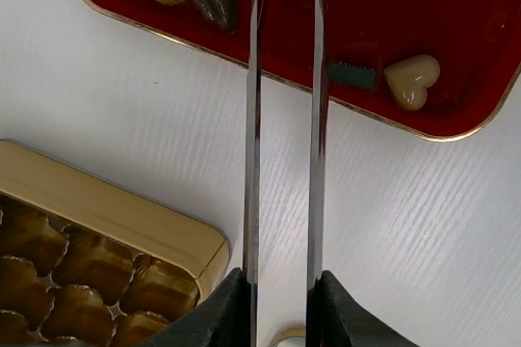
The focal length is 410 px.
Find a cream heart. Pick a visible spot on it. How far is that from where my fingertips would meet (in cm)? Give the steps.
Where the fingertips would meet: at (282, 276), depth ~ 14.9 cm
Cream heart: at (409, 77), depth ~ 21.2 cm
Forward = object depth - fingertip depth = 21.2 - 14.9 = 6.3 cm
Right of the fingertips ~ 6.5 cm
Down from the fingertips ~ -9.6 cm
Straight-line distance = sqrt(forward**2 + right**2 + down**2) = sqrt(6.3**2 + 6.5**2 + (-9.6)**2) = 13.2 cm
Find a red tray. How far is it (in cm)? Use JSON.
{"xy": [480, 25], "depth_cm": 20.8}
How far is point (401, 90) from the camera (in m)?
0.215
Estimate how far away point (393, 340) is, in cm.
8.3
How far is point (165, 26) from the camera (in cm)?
21.7
